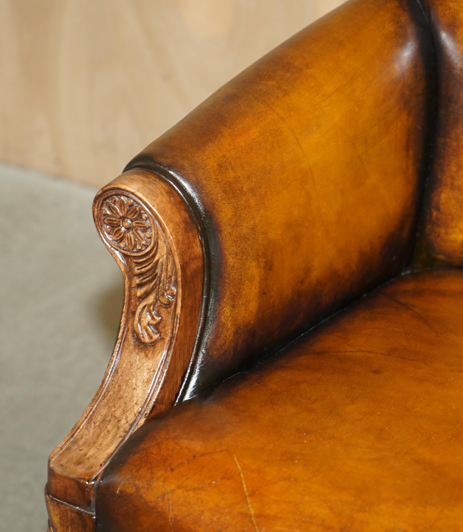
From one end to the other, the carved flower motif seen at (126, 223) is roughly 5 centimeters.
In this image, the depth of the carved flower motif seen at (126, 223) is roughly 85 centimeters.
